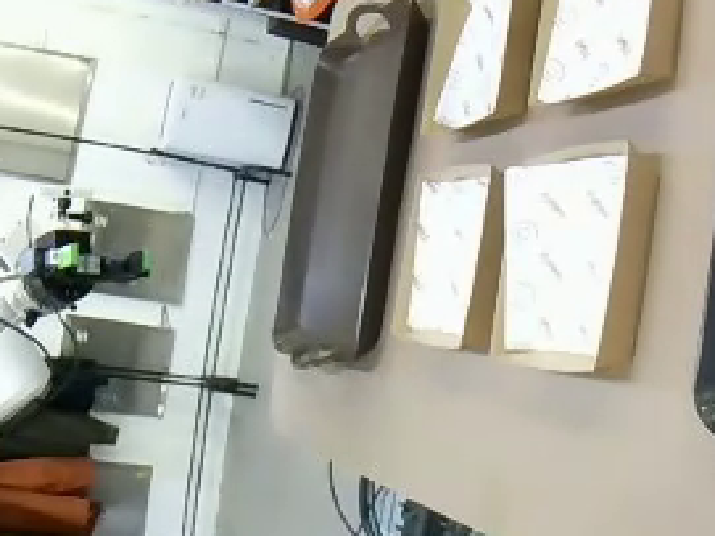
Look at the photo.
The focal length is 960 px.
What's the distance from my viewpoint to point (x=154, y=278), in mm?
4304 mm from the camera.
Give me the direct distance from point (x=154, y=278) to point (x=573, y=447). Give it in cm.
383.8 cm or so.
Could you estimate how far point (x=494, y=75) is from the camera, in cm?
It's about 77.5 cm away.
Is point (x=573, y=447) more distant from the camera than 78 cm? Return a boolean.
false
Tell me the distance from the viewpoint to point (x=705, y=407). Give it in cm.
Point (x=705, y=407) sits about 46.7 cm away.
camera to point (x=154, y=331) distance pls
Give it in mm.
Maybe 4299 mm.
